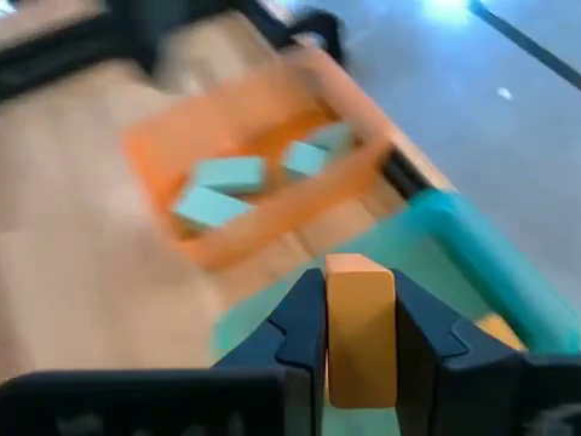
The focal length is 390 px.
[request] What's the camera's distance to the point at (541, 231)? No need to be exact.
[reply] I'd estimate 123 centimetres.
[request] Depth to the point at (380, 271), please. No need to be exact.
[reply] The point at (380, 271) sits about 8 centimetres away.
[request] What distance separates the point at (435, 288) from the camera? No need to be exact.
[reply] Close to 30 centimetres.
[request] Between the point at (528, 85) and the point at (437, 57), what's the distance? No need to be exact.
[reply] The distance is about 39 centimetres.
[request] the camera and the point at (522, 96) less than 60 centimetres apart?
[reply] No
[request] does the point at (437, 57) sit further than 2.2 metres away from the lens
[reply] No
